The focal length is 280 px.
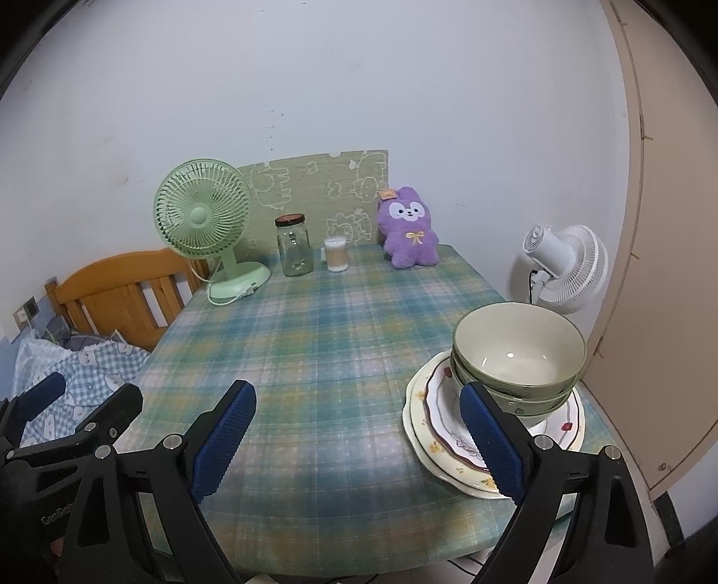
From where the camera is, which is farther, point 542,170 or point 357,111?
point 542,170

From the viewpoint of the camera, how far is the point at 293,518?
0.204 m

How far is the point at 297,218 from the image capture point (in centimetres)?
60.1

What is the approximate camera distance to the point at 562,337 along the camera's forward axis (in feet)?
0.687

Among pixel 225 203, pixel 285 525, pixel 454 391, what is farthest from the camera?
pixel 225 203

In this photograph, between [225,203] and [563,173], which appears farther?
[563,173]

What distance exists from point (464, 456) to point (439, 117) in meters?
0.769

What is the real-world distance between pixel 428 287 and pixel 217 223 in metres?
0.452

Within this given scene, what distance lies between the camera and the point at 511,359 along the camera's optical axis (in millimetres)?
244

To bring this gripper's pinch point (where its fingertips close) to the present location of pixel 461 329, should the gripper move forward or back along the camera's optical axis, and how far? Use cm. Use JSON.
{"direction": "forward", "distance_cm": 11.3}

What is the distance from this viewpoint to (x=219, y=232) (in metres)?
0.493

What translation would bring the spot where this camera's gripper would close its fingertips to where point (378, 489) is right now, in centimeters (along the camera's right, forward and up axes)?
(2.1, 10.1, -14.2)

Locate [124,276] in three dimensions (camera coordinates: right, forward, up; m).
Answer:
(-0.803, 0.700, 0.110)

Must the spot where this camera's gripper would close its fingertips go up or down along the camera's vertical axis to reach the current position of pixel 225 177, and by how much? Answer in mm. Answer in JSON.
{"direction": "up", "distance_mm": 289}

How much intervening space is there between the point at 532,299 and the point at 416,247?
0.428 m

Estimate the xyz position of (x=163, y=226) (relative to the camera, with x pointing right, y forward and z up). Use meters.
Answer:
(-0.401, 0.453, 0.169)

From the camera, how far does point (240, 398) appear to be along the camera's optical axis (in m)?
0.097

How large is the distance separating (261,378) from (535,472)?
37.5 centimetres

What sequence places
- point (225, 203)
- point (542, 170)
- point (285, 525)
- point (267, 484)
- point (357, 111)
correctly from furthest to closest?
point (542, 170) > point (357, 111) > point (225, 203) > point (267, 484) > point (285, 525)

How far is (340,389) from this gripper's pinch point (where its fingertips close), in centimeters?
23.5

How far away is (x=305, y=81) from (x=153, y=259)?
2.245ft

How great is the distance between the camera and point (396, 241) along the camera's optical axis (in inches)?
25.21

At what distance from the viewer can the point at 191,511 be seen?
4.3 cm

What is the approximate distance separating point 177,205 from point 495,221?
860mm

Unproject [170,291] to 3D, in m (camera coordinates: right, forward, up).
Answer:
(-0.612, 0.759, 0.053)

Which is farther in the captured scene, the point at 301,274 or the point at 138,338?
the point at 138,338

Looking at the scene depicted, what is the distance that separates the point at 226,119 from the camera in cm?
54.9
